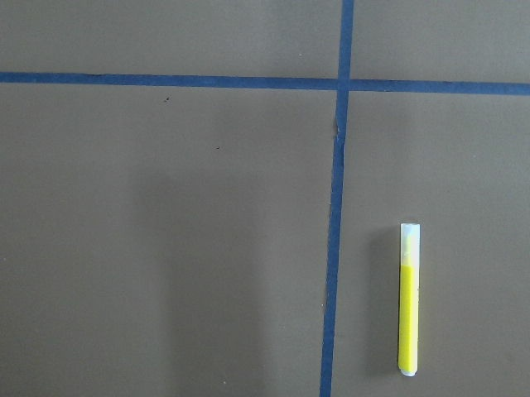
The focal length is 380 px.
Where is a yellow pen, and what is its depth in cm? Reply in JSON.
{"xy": [408, 300], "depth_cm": 33.2}
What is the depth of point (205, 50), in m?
0.347
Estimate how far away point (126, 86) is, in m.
0.353
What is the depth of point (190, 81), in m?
0.348
